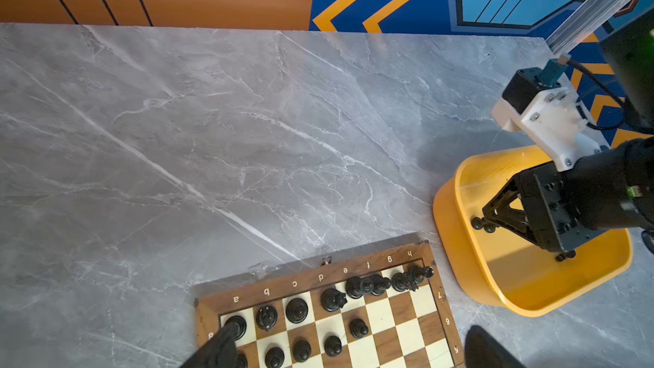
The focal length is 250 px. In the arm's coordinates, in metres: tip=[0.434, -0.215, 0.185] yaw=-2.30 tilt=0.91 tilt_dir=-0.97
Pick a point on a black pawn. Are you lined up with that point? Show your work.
Black pawn: pixel (297, 308)
Going straight down, the gripper lands at: (301, 326)
Gap right in the image: about -0.006 m
Gap up in the image: about 0.014 m
Image right, in the arm's axes = (cos(yaw), sin(yaw)) = (cos(-2.30), sin(-2.30)) = (-0.666, -0.746)
Image up, in the arm's axes = (-sin(yaw), cos(yaw)) = (0.746, -0.666)
Move = gap right * image right + gap up * image up = -0.006 * (-0.666, -0.746) + 0.014 * (0.746, -0.666) = (0.014, -0.005) m
New position = tip + move = (0.434, -0.215) + (0.014, -0.005) = (0.448, -0.220) m
Length of the move = sqrt(0.014^2 + (-0.005)^2) = 0.015 m
Lined up (within 0.02 m)? 0.015 < 0.02, so yes
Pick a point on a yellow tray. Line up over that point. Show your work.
Yellow tray: pixel (509, 274)
Going straight down, the gripper lands at: (301, 326)
Gap right in the image: about 0.264 m
Gap up in the image: about 0.051 m
Image right, in the arm's axes = (cos(yaw), sin(yaw)) = (cos(-2.30), sin(-2.30)) = (-0.666, -0.746)
Image up, in the arm's axes = (-sin(yaw), cos(yaw)) = (0.746, -0.666)
Move = gap right * image right + gap up * image up = 0.264 * (-0.666, -0.746) + 0.051 * (0.746, -0.666) = (-0.138, -0.231) m
New position = tip + move = (0.434, -0.215) + (-0.138, -0.231) = (0.296, -0.446) m
Length of the move = sqrt((-0.138)^2 + (-0.231)^2) = 0.269 m
Lined up to begin with (within 0.02 m)? 0.269 >= 0.02, so no
